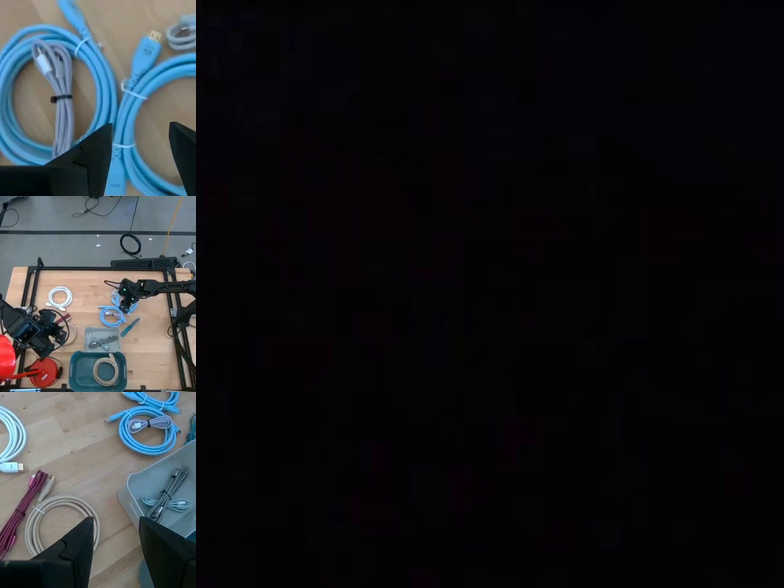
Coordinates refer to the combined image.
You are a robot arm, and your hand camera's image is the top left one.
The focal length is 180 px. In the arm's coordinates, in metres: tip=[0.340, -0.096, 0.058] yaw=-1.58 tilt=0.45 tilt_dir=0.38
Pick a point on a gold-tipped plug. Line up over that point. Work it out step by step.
Gold-tipped plug: at (154, 36)
Going straight down, the gripper lands at: (146, 122)
Error right in the picture ~ 0.009 m
Error up in the picture ~ 0.083 m
Picture right, in the arm's axes = (cos(yaw), sin(yaw)) = (cos(-1.58), sin(-1.58)) = (-0.009, -1.000)
Picture up, in the arm's axes = (-sin(yaw), cos(yaw)) = (1.000, -0.009)
Move = error right * picture right + error up * picture up = 0.009 * (-0.009, -1.000) + 0.083 * (1.000, -0.009) = (0.083, -0.010) m
Target = tip + move = (0.340, -0.096) + (0.083, -0.010) = (0.423, -0.106) m
Distance to move = sqrt(0.083**2 + (-0.010)**2) = 0.084 m
Lined up before the move (within 0.02 m)? 0.084 >= 0.02, so no
